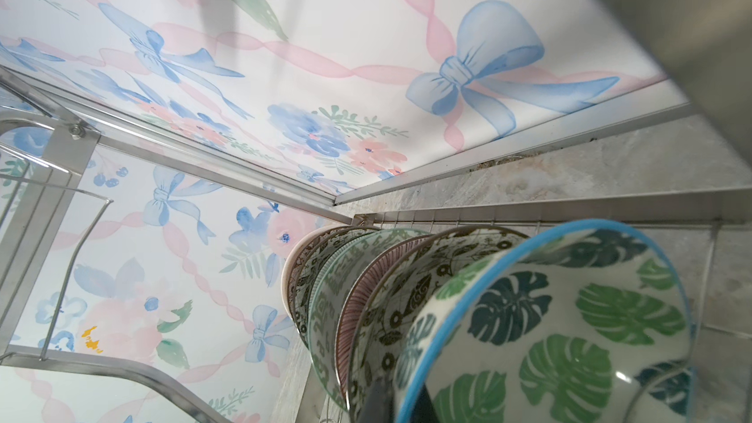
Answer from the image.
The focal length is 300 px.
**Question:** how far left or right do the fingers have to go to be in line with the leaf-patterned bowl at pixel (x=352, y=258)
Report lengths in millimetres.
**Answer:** left: 27 mm

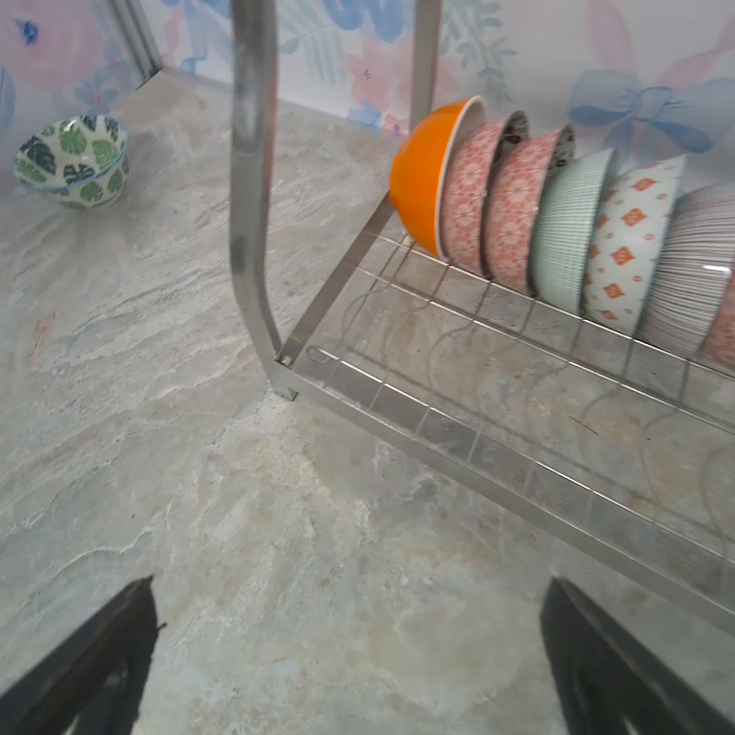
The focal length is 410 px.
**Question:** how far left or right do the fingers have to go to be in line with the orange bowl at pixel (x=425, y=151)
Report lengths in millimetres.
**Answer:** right: 60 mm

